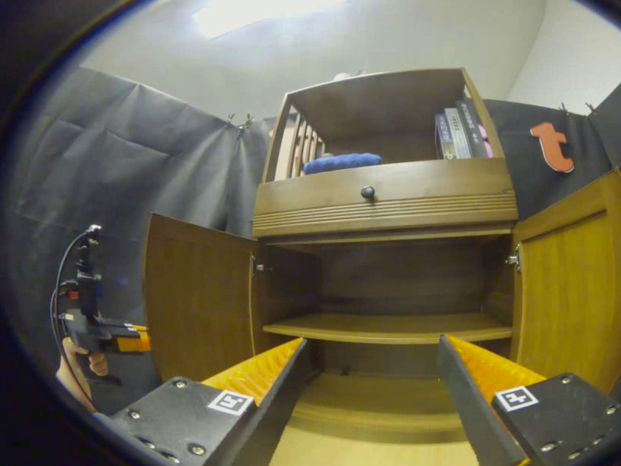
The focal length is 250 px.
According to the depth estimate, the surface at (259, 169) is 113 cm from the camera.
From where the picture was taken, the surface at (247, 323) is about 51 cm away.
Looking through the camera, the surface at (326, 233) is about 48 cm away.
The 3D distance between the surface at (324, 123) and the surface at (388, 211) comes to 70 cm.
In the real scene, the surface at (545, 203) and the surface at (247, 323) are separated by 109 cm, point to point.
